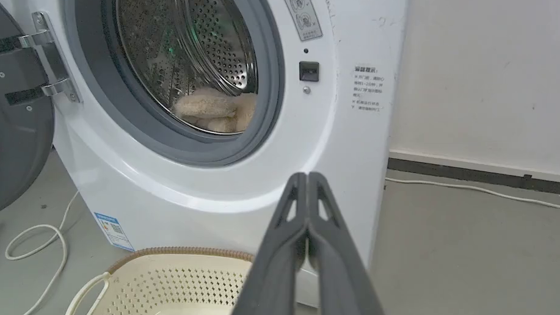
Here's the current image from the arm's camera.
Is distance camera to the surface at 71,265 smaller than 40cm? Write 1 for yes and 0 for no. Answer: 0
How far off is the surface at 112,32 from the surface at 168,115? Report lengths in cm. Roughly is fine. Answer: 16cm
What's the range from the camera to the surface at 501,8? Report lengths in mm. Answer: 667mm, roughly.
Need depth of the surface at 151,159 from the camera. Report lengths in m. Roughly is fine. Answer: Somewhere near 0.56m.
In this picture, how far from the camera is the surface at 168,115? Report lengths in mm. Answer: About 614mm.
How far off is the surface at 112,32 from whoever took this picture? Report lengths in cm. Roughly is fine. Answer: That's 54cm.
